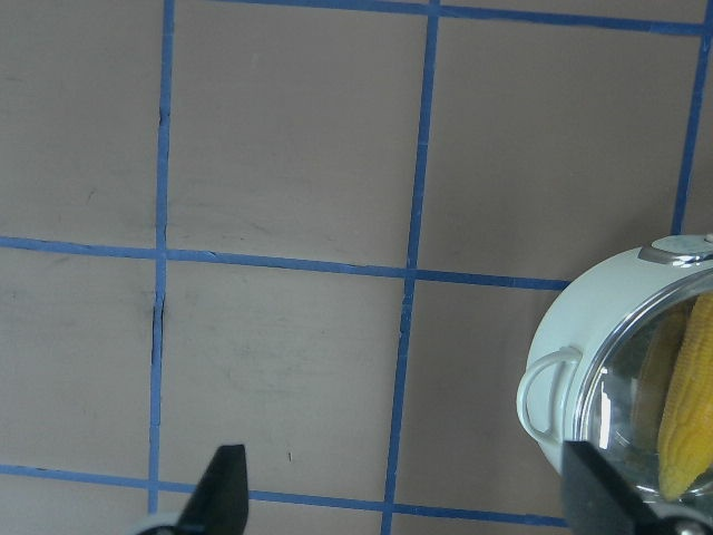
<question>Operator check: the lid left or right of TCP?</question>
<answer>right</answer>
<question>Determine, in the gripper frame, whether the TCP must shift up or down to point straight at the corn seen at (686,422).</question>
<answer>down</answer>
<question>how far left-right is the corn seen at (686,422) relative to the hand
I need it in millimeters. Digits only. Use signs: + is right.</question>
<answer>+248</answer>
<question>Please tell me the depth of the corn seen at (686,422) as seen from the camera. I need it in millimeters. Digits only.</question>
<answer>409</answer>
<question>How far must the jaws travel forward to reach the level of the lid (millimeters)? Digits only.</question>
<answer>295</answer>
